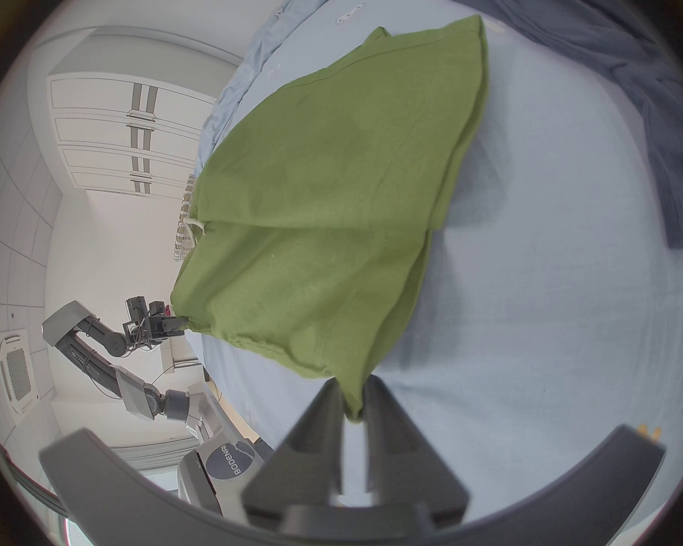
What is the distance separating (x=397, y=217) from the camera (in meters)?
0.075

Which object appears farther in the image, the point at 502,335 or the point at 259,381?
the point at 259,381

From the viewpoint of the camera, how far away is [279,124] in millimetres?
121

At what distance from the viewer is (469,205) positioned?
6.9 cm

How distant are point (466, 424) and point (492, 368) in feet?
0.096

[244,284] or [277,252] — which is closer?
[277,252]

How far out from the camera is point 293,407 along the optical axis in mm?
145

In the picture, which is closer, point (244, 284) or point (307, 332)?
point (307, 332)

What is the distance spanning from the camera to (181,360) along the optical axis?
244.7cm

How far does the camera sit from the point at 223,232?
0.170 m

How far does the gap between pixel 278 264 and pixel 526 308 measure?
136mm

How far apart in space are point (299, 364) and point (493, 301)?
119 mm

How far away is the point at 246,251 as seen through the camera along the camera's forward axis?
162 millimetres

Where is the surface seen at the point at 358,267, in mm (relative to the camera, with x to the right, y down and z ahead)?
(8, -3, 93)

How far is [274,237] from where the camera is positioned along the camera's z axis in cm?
14.1

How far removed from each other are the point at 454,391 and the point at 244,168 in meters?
0.187

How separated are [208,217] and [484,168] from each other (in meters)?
0.201

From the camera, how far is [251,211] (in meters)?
0.122

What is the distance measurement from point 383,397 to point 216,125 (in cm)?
106.6

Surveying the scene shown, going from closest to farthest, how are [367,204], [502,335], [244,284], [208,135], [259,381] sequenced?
[502,335], [367,204], [244,284], [259,381], [208,135]

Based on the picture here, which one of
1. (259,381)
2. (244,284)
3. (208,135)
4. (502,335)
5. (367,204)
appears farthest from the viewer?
(208,135)

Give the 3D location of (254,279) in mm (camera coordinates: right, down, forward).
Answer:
(-72, 5, 152)

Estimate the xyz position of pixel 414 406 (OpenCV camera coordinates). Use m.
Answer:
(0.035, 0.064, 0.078)
